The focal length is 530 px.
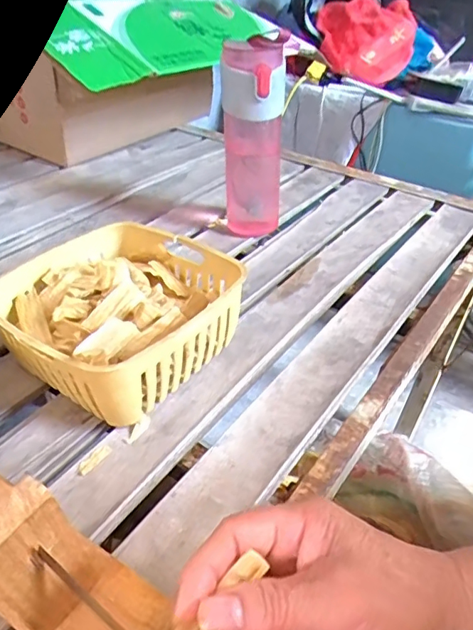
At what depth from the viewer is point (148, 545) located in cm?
35.6

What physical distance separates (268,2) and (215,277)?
3.963 ft

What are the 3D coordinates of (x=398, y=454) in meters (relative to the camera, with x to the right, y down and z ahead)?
(0.220, 0.189, 0.713)

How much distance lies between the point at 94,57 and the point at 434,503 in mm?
708

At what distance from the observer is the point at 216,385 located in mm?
464

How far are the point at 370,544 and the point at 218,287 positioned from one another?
30.7cm

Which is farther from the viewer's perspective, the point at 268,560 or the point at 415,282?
the point at 415,282

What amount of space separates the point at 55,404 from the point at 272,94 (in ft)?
1.27

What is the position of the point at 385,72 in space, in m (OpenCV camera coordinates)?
(0.350, -0.571, 1.232)

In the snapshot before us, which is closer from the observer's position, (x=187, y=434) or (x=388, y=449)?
(x=187, y=434)

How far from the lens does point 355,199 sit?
761 mm

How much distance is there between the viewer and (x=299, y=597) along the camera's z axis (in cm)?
21.0

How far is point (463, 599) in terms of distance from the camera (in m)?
0.22

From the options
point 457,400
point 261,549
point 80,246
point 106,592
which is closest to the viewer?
point 261,549

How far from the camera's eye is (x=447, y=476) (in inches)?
26.40

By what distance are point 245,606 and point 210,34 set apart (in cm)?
78.5

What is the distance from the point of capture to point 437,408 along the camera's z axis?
39.07 inches

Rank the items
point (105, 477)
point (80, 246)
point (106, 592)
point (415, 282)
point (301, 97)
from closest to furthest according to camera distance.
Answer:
point (106, 592), point (105, 477), point (80, 246), point (415, 282), point (301, 97)

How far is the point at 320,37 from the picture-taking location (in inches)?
49.87

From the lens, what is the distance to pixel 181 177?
80.8 cm

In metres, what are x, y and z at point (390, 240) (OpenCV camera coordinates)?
(0.195, -0.095, 0.666)

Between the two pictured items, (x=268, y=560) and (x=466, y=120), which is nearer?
(x=268, y=560)

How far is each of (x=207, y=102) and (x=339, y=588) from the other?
86.1 cm
